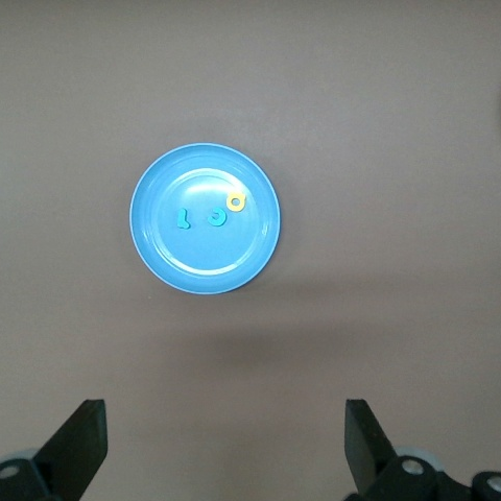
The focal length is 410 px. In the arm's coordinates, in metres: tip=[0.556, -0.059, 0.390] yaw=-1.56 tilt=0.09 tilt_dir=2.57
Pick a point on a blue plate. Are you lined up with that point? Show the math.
Blue plate: at (204, 213)
Where the gripper would land: (259, 255)
Offset right in the picture: about -0.074 m
Offset up in the picture: about 0.056 m
Picture right, in the arm's axes = (cos(yaw), sin(yaw)) = (cos(-1.56), sin(-1.56)) = (0.011, -1.000)
Picture up, in the arm's axes = (-sin(yaw), cos(yaw)) = (1.000, 0.011)
Move = offset right * picture right + offset up * picture up = -0.074 * (0.011, -1.000) + 0.056 * (1.000, 0.011) = (0.055, 0.075) m
New position = tip + move = (0.556, -0.059) + (0.055, 0.075) = (0.611, 0.016) m
Distance to move = sqrt(0.055^2 + 0.075^2) = 0.093 m
Lined up (within 0.02 m)? 0.093 >= 0.02, so no
